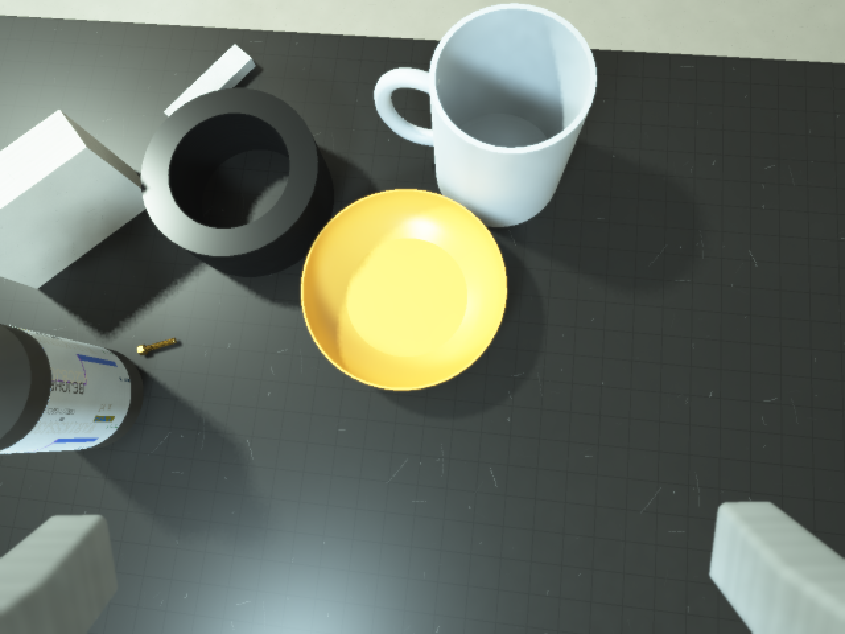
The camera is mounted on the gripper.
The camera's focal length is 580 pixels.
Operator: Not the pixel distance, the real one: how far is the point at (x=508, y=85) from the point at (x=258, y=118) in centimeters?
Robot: about 15.9 centimeters
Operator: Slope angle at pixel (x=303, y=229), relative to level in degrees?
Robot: about 90 degrees
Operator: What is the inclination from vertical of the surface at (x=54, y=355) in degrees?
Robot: about 0 degrees
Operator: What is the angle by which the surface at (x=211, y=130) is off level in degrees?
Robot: about 90 degrees
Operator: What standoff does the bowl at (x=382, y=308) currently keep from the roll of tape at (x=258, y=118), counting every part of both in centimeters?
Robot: about 1.0 centimeters
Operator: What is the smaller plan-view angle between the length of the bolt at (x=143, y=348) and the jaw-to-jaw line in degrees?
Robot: about 15 degrees
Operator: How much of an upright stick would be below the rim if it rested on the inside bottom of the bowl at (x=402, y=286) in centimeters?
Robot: about 2.7 centimeters
